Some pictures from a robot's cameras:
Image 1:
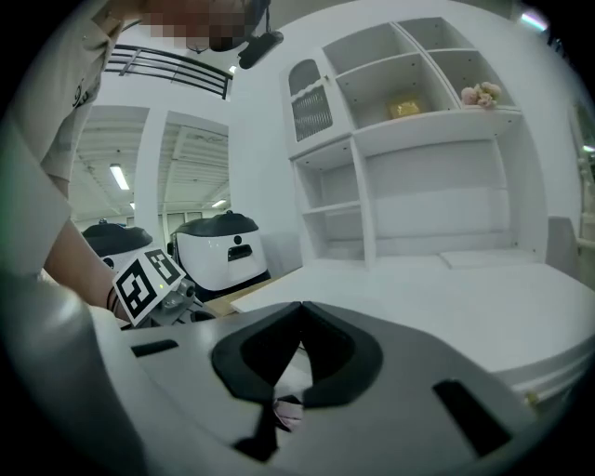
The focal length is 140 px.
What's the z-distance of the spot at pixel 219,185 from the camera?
144.7 in, roughly.
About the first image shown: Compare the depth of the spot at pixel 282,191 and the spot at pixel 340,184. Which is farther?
That's the spot at pixel 282,191.
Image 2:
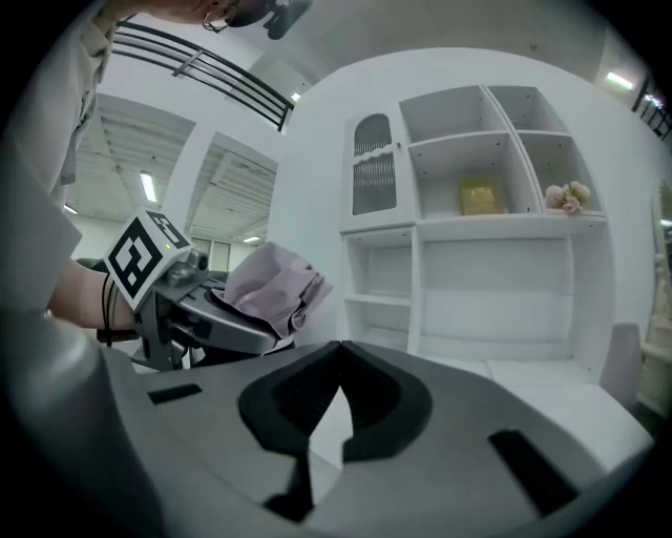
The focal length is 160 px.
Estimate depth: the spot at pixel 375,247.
I'd estimate 30.7 in.
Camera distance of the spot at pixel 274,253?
5.2 in.
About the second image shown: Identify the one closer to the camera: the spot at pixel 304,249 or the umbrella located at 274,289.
Going with the umbrella located at 274,289.
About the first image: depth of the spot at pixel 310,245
I'd estimate 25.5 in.
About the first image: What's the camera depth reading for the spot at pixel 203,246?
The spot at pixel 203,246 sits about 25.2 in away.
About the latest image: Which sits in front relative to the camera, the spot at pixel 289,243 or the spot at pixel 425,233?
The spot at pixel 425,233 is closest.
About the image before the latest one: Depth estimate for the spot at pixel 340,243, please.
Its depth is about 29.7 in.
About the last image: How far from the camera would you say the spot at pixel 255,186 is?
That's 90.9 in.
